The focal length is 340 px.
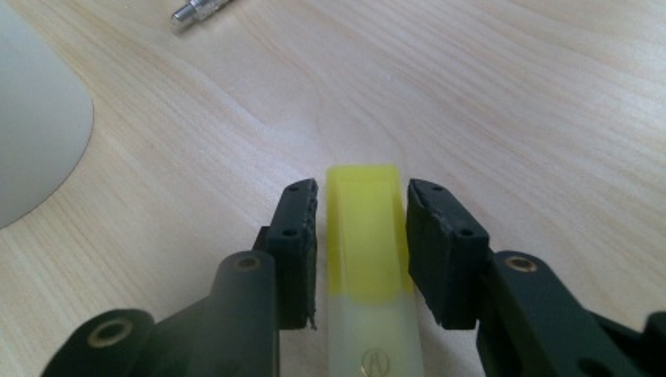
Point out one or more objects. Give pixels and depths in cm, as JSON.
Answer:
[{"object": "marker", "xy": [369, 259], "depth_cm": 8.7}]

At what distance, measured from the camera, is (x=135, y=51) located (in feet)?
0.490

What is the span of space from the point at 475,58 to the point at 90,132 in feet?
0.517

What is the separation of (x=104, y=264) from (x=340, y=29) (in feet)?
0.429

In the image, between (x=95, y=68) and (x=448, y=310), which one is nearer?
(x=448, y=310)

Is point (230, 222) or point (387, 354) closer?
point (387, 354)

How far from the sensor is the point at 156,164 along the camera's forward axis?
0.126 meters

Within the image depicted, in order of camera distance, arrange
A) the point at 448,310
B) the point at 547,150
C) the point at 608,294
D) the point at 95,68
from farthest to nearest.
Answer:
1. the point at 95,68
2. the point at 547,150
3. the point at 608,294
4. the point at 448,310

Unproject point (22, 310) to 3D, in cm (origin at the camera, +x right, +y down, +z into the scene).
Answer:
(-9.6, 3.8, 10.5)

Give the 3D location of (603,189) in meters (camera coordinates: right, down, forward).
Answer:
(0.095, 0.000, 0.118)

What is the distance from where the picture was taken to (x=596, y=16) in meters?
0.153

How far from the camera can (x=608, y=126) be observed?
0.423 ft

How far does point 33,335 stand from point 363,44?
156 millimetres

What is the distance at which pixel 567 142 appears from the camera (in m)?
0.126

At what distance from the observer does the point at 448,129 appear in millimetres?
129

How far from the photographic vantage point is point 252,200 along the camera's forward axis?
119 millimetres

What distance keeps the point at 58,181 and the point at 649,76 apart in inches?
9.12

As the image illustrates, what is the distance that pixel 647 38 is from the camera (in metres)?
0.147
